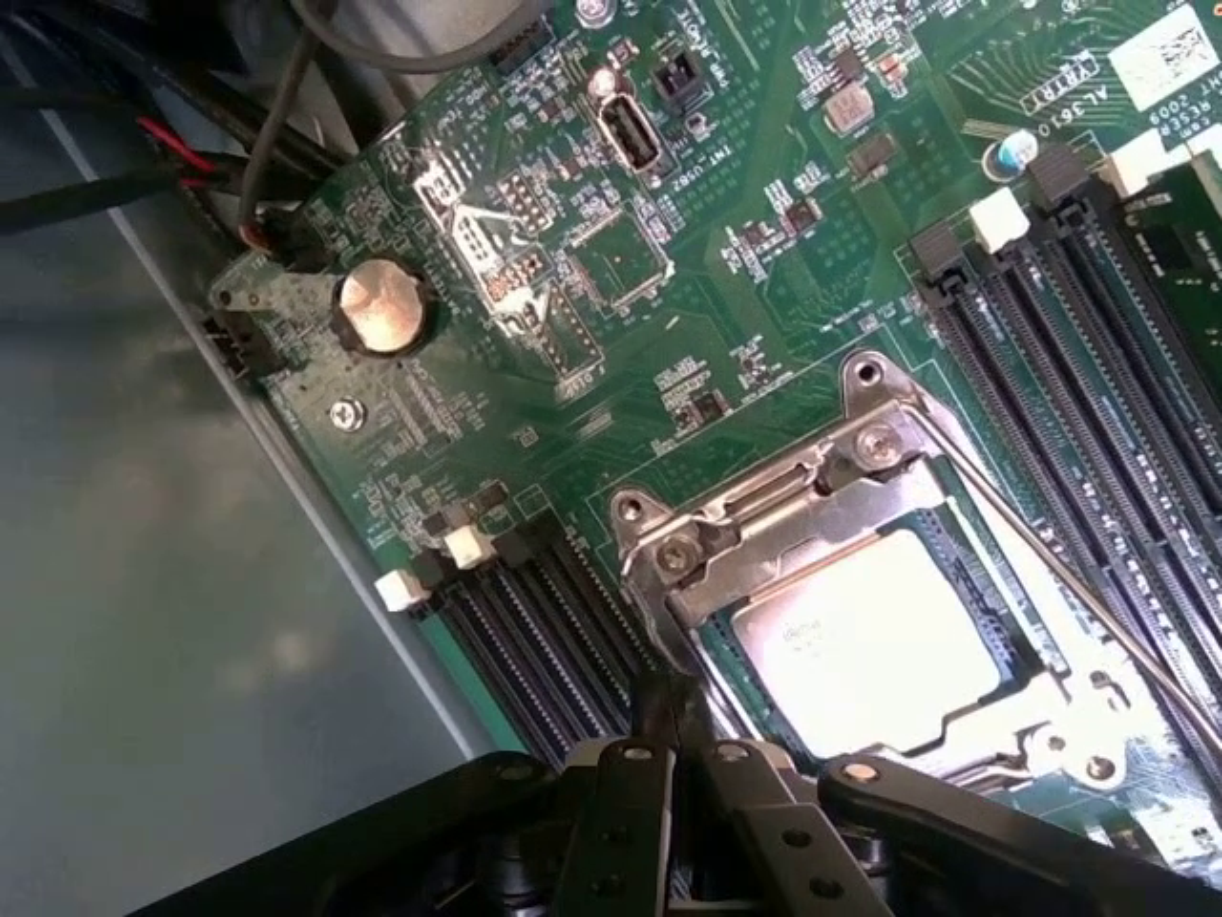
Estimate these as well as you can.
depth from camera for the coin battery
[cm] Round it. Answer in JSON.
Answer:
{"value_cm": 16}
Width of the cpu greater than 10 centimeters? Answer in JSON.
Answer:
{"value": false}
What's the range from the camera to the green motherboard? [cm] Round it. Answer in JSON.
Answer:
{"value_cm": 15}
